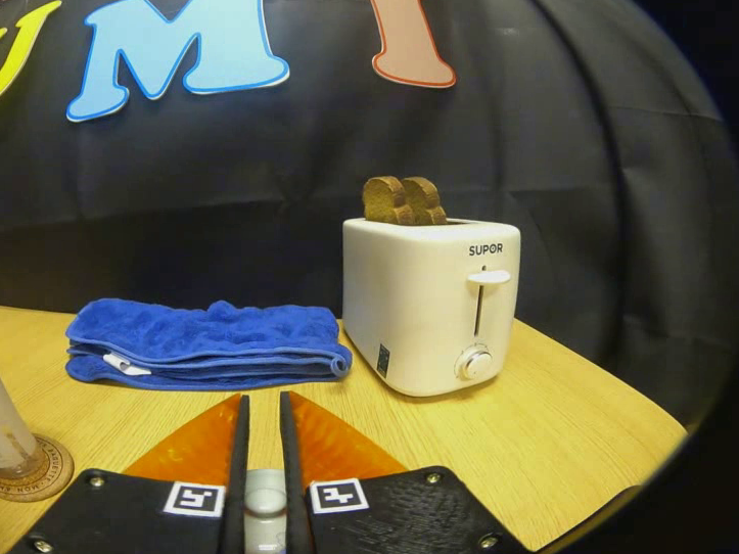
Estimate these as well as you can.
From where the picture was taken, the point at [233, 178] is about 36.7 centimetres away.
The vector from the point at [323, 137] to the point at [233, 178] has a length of 13.4 centimetres.
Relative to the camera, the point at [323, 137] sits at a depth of 39.3 centimetres.
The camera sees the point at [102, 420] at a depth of 17.1 centimetres.
